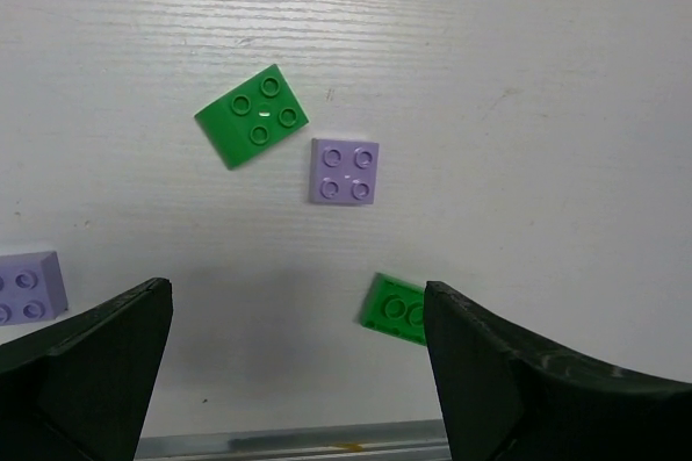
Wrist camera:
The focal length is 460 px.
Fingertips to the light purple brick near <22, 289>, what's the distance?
About 15.3 cm straight-line.
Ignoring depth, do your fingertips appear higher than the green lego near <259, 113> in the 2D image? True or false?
False.
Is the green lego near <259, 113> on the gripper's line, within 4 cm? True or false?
true
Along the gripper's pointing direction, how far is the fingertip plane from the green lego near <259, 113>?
The green lego near <259, 113> is 10.1 cm ahead.
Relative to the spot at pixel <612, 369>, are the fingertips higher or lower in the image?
The fingertips are higher in the image.
